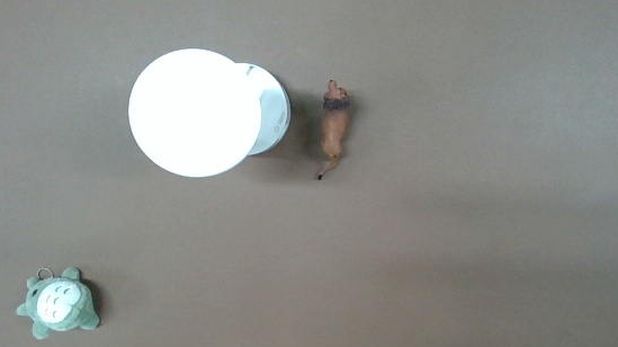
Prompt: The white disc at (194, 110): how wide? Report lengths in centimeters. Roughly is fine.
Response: ~12 centimeters

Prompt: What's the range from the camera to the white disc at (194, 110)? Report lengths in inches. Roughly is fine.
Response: ~15 inches

